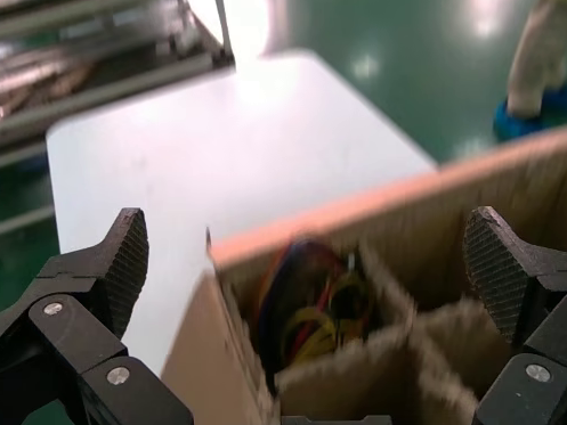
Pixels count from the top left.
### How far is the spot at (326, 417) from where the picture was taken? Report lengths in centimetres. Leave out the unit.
32.4

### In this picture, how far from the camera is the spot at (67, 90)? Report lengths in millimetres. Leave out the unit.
1655

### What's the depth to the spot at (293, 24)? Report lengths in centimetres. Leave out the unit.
263.9

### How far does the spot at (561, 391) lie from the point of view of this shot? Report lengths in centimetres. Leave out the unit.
8.0

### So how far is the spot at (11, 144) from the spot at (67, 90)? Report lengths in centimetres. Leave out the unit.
26.2

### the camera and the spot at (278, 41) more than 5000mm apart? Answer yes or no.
no

